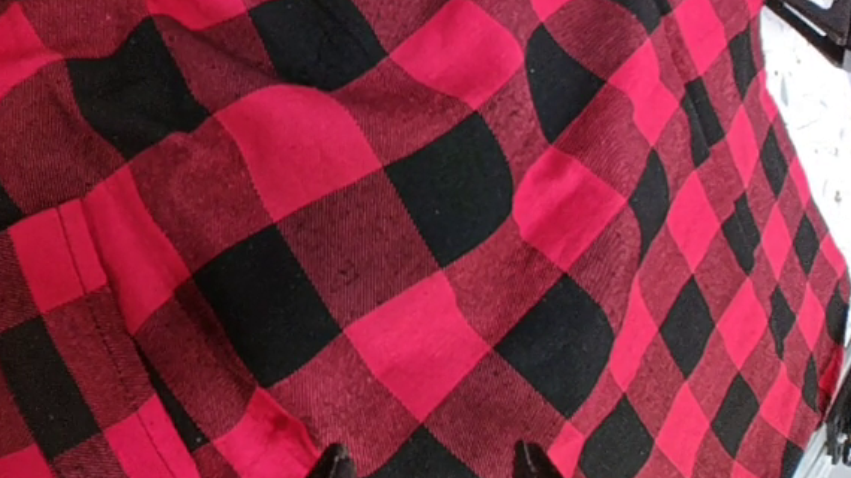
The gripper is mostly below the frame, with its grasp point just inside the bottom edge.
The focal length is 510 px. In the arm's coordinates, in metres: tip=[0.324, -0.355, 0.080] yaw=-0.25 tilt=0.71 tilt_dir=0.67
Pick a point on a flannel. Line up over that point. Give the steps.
Flannel: pixel (388, 157)
Where the gripper would land: (343, 393)
Error right in the picture: about 0.013 m
Error up in the picture: about 0.073 m
Picture right, in the arm's axes = (cos(yaw), sin(yaw)) = (cos(-0.25), sin(-0.25)) = (0.969, -0.247)
Picture up, in the arm's axes = (-sin(yaw), cos(yaw)) = (0.247, 0.969)
Move = error right * picture right + error up * picture up = 0.013 * (0.969, -0.247) + 0.073 * (0.247, 0.969) = (0.031, 0.068) m
New position = tip + move = (0.324, -0.355) + (0.031, 0.068) = (0.355, -0.287) m
Distance to move = sqrt(0.031^2 + 0.068^2) = 0.075 m
Lined up before the move (within 0.02 m)? 0.075 >= 0.02, so no
